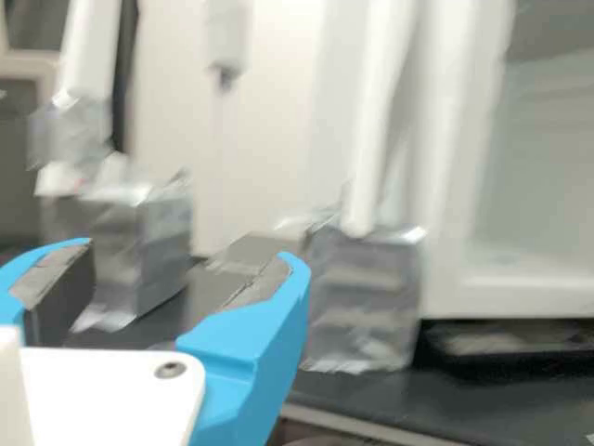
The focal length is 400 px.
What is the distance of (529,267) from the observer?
438 mm

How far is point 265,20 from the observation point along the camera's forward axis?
1.15 metres

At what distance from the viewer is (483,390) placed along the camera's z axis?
0.32 metres

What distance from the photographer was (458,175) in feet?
1.10

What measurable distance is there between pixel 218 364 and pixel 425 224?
0.30m

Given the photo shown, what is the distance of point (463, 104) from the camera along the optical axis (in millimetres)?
327

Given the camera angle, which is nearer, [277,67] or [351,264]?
[351,264]

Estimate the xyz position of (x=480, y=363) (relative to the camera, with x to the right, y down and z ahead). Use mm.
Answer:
(154, 121, 351)

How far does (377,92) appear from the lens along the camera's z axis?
31.2cm

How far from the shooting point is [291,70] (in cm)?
116.9

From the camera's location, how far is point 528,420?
0.29 metres

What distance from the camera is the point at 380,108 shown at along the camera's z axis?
31.6cm

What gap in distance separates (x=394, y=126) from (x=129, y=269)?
28.2 centimetres

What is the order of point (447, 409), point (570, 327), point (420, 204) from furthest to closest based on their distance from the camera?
point (570, 327)
point (420, 204)
point (447, 409)

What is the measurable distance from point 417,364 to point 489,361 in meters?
0.06

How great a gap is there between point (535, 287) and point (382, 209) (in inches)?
6.10

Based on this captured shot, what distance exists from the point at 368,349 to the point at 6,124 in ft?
1.52

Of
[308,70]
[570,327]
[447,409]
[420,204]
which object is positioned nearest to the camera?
[447,409]

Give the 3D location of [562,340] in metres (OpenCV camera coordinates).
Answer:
(0.236, 0.106, 0.369)

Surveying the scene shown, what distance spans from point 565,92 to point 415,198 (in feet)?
1.01

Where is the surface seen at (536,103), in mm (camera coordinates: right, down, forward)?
(314, -159, 545)

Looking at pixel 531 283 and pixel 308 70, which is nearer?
pixel 531 283

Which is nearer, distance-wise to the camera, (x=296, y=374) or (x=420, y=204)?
(x=296, y=374)
